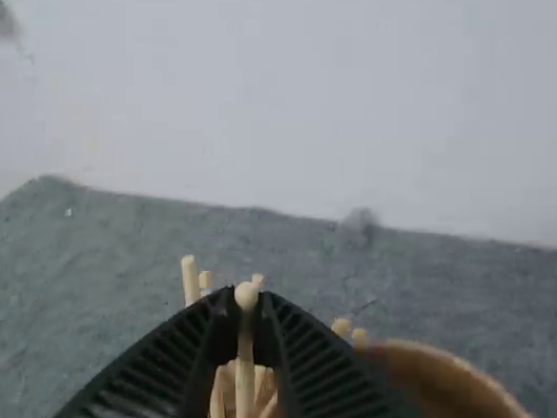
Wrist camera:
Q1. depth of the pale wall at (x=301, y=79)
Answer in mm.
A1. ~428 mm

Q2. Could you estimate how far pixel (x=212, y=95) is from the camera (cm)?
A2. ~48.1 cm

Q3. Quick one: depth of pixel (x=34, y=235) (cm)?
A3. ~58.2 cm

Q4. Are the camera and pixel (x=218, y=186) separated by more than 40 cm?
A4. yes

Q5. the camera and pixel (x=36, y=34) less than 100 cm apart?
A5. yes

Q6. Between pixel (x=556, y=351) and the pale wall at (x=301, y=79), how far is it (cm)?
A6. ~30.3 cm

